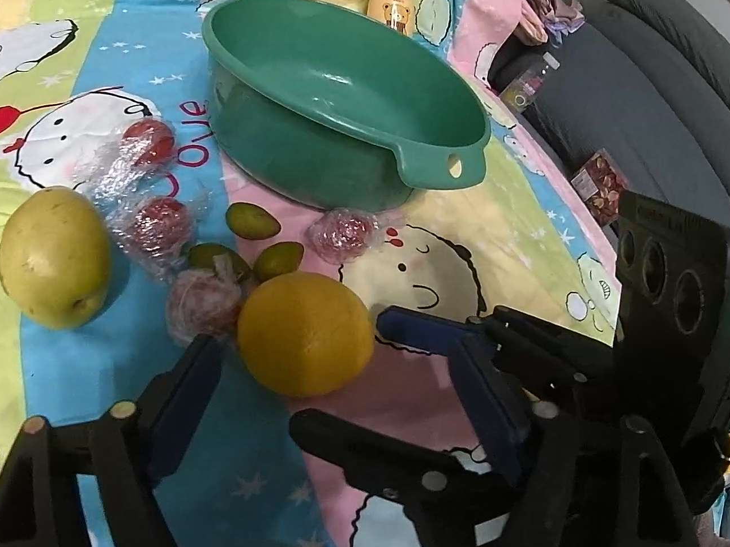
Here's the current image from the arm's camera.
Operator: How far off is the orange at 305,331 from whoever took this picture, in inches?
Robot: I'd estimate 4.8 inches.
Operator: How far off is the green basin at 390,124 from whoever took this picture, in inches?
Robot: I'd estimate 12.0 inches.
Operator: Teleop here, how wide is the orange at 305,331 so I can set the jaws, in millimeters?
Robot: It's about 52 millimeters across.
